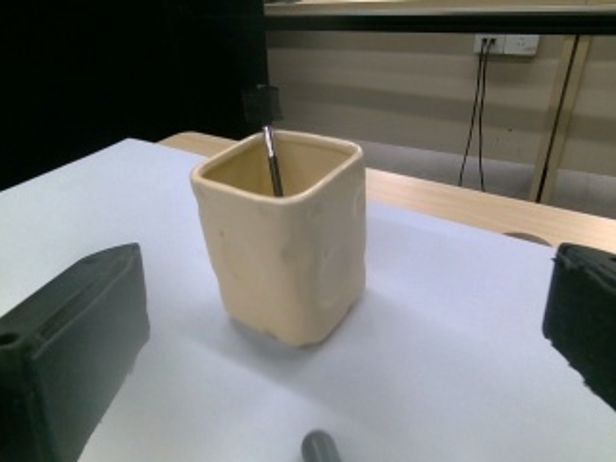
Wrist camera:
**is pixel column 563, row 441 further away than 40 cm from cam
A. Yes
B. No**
B

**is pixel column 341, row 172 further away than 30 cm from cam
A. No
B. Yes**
A

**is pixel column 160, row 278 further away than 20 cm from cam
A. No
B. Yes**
B

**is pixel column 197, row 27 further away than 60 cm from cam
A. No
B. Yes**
B

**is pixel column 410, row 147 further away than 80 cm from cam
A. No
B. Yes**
B

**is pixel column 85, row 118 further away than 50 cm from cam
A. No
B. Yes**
B

